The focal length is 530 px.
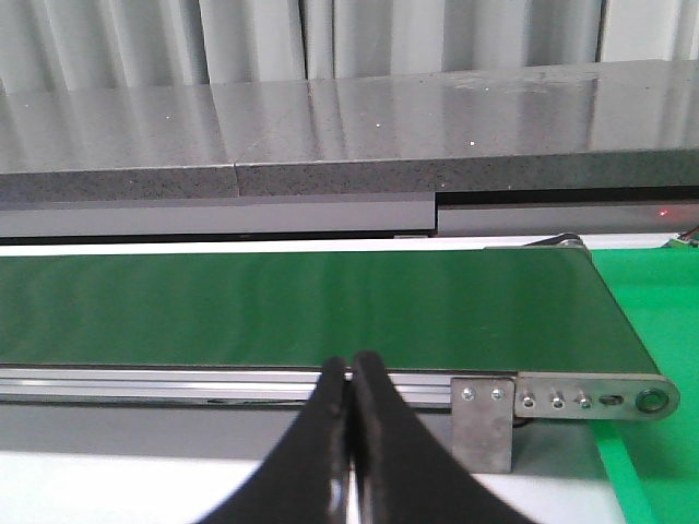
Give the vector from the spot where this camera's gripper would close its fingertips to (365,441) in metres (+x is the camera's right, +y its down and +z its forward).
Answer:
(0.001, -0.002, -0.033)

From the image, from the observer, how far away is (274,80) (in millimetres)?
1163

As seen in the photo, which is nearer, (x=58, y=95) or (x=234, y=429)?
(x=234, y=429)

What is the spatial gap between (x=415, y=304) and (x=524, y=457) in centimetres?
11.1

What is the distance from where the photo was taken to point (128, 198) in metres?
0.62

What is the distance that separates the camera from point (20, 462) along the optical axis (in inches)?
13.69

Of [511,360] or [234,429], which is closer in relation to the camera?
[511,360]

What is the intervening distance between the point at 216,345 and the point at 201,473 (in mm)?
78

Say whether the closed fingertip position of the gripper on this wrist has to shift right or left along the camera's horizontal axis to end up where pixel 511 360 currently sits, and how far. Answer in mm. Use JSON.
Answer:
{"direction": "right", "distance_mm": 85}

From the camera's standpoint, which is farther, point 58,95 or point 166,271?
point 58,95

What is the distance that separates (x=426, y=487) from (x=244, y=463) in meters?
0.29

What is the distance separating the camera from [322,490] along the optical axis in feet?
0.22

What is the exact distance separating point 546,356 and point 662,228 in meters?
0.36

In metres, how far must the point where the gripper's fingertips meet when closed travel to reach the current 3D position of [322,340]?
0.21

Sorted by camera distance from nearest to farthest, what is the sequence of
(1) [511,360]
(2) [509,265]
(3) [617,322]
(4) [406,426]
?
(4) [406,426]
(1) [511,360]
(3) [617,322]
(2) [509,265]

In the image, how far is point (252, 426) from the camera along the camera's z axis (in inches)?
14.28

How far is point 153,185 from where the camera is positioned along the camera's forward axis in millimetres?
609

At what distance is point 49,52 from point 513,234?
115.2 cm

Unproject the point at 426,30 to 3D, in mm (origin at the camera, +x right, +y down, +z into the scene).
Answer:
(149, -452, 1100)

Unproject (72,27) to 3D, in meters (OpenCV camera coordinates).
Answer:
(-0.606, -0.481, 1.162)

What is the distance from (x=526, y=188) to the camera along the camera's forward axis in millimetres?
556

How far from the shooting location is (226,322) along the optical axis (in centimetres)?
35.1

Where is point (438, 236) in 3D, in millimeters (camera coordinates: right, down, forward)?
(97, -17, 611)

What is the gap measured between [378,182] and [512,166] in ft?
0.46

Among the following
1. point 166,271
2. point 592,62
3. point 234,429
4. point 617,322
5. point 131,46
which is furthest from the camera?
point 131,46

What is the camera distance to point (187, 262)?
432 millimetres

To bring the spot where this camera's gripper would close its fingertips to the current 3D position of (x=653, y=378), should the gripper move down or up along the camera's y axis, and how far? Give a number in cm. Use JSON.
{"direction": "down", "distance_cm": 3.2}
